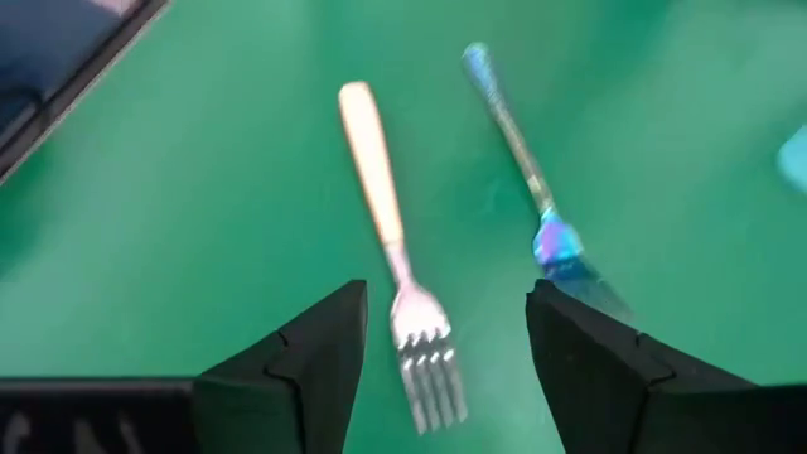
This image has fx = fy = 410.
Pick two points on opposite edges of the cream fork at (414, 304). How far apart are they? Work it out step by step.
Physical size ≈ 21.5 cm
Edge pixels: (364, 82), (442, 425)
Size in pixels = √((442 - 364)² + (425 - 82)²) = 352 px
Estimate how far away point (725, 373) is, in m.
0.062
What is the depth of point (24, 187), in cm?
23.8
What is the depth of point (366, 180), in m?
0.247
